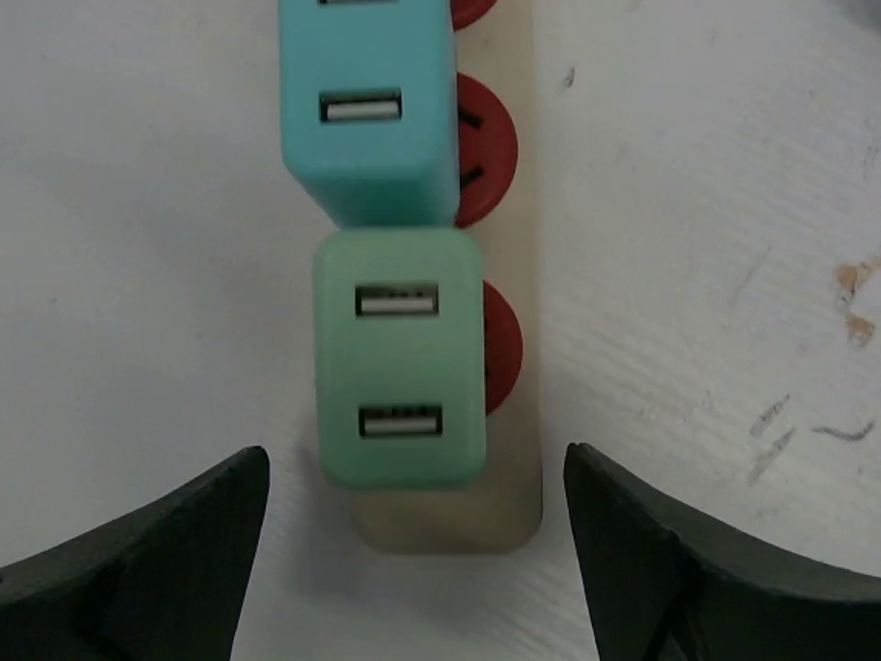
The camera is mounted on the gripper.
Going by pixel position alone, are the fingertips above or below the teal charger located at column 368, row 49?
below

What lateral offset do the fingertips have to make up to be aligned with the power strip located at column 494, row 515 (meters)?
right by 0.020m

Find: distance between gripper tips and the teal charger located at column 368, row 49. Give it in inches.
roughly 3.6in

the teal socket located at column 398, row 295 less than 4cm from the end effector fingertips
no

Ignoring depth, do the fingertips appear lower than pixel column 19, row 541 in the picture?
no

